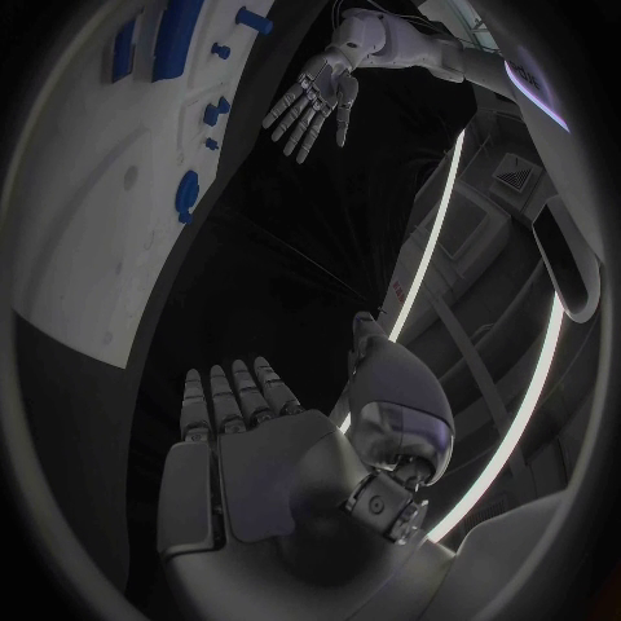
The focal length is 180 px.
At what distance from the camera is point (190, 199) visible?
22.7 centimetres

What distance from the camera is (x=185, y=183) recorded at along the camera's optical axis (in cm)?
20.0

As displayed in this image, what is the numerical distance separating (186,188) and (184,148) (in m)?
0.06

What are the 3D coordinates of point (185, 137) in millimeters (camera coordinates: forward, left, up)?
(144, 148, 171)

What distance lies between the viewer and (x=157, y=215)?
16.2 cm

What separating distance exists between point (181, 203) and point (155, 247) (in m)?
0.07

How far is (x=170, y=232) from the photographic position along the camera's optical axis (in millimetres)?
228

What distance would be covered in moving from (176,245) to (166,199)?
129 millimetres

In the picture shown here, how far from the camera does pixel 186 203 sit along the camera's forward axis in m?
0.22

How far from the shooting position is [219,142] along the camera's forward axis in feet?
0.85

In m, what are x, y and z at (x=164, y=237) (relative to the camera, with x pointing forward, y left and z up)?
(0.215, 0.222, 0.093)

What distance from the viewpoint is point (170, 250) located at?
25.5 centimetres

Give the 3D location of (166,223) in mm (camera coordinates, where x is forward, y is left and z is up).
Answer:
(201, 209, 105)

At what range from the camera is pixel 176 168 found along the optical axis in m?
0.16

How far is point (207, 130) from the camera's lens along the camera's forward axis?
0.18 m
